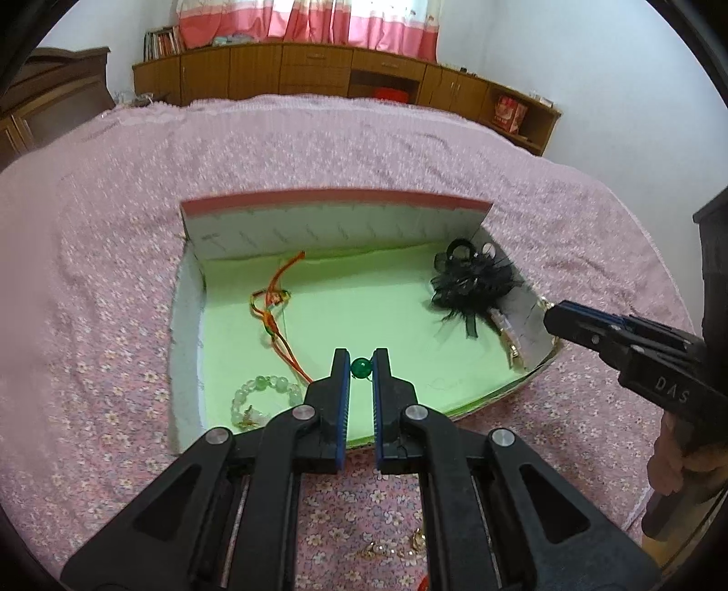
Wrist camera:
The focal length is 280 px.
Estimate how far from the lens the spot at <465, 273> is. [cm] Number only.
24.5
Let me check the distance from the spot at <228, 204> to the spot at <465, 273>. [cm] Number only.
20.8
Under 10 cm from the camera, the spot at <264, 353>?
Nope
